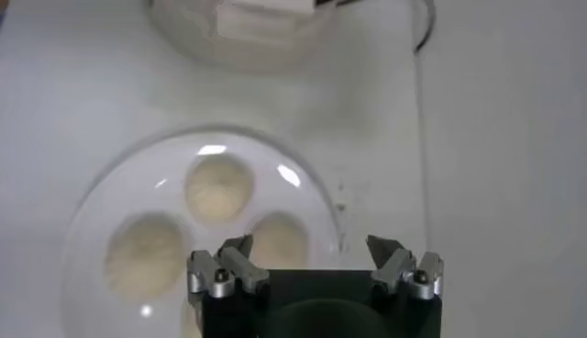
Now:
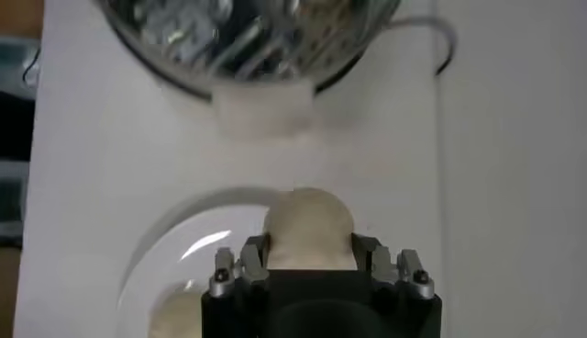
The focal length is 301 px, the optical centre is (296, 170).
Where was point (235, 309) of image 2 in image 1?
on the gripper
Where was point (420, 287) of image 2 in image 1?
on the gripper
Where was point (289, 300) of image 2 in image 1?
on the gripper
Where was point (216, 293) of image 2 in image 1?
on the gripper
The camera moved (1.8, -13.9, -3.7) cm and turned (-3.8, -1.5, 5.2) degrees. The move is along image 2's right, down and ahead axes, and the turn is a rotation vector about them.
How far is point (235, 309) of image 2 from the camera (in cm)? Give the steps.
In image 1: it moves with the camera, so can't triangulate
Depth by eye: about 13.5 cm
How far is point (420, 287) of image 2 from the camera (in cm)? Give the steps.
In image 1: it moves with the camera, so can't triangulate
Depth by eye: about 14.6 cm
